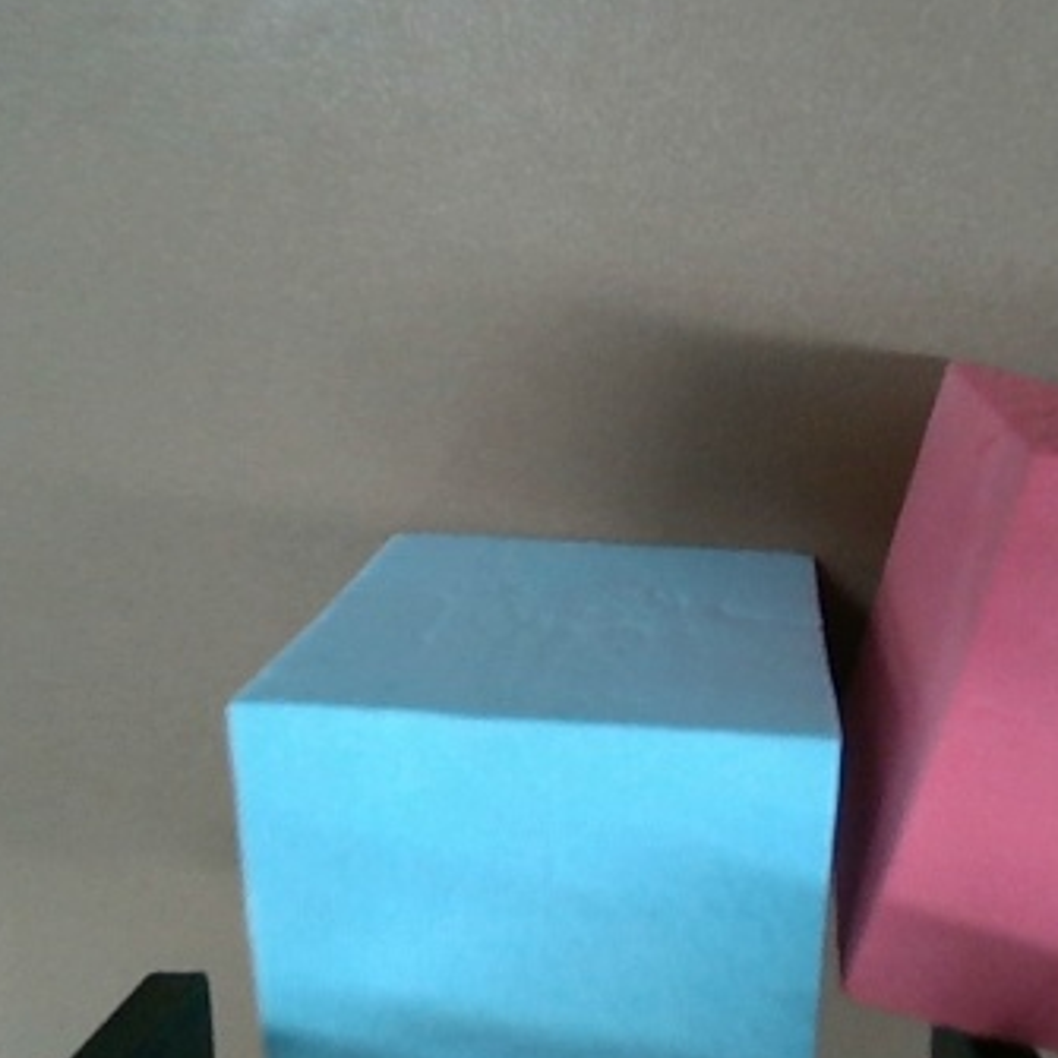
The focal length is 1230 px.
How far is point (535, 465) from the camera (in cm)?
17.1
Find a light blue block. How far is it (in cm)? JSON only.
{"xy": [535, 765], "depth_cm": 11.9}
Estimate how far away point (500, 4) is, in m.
0.153
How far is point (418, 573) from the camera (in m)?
0.159
